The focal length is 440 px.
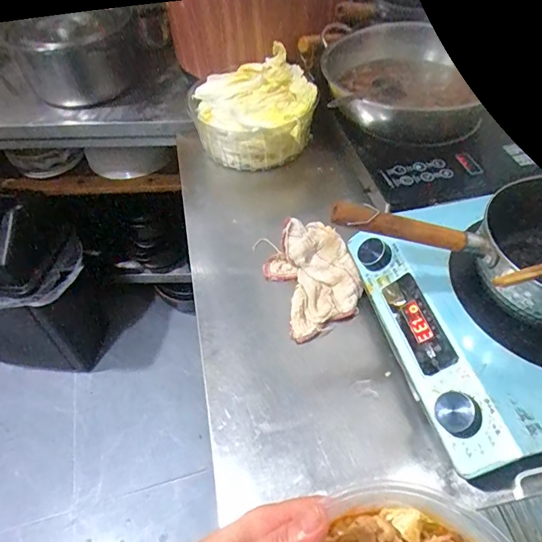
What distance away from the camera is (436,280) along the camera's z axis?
543 millimetres

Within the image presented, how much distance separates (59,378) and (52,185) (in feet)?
2.151

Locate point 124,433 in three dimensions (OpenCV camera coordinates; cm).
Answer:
(-46.8, 51.8, 141.8)

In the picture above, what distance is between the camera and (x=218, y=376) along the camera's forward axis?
0.535m

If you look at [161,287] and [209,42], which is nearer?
[209,42]

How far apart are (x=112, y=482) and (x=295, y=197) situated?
105.5cm

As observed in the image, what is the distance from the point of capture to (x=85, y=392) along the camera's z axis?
1.520 m

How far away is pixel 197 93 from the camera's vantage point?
2.631 feet

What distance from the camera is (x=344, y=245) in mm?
619

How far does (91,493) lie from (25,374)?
0.524 m

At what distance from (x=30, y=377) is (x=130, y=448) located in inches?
19.20

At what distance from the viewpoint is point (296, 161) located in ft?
2.552

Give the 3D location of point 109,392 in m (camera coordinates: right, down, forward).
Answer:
(-0.548, 0.412, 1.505)

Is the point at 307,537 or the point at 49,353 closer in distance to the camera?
the point at 307,537

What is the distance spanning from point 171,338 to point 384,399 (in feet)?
3.843

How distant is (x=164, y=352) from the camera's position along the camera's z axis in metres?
1.550

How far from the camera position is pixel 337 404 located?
505mm

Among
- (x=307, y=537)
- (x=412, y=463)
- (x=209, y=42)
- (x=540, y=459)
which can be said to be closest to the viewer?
(x=307, y=537)

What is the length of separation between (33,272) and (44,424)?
0.571 metres

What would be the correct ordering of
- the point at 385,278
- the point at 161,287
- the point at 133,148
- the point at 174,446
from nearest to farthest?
the point at 385,278, the point at 133,148, the point at 174,446, the point at 161,287

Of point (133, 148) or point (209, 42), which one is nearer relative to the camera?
point (209, 42)

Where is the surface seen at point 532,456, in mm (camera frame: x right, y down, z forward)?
(239, 169, 406)

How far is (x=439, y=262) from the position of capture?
1.835ft
